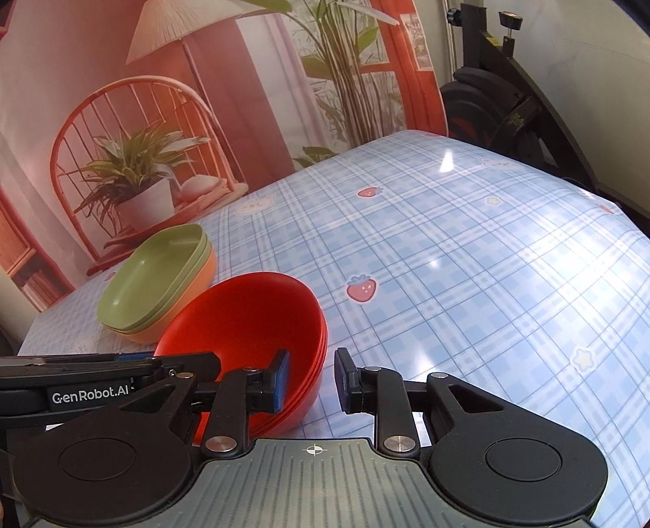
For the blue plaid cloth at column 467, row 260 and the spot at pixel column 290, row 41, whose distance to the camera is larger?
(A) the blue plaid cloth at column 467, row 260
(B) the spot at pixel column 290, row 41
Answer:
B
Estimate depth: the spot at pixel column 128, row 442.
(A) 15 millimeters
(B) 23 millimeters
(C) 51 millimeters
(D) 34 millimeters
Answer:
C
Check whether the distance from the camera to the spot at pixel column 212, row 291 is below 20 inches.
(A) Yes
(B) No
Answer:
A
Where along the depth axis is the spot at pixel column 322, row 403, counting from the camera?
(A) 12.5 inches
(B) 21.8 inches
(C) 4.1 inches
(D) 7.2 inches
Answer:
D
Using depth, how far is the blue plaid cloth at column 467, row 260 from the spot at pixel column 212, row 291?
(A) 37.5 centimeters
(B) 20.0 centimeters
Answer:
B
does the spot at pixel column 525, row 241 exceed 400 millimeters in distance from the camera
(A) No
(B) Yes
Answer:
A
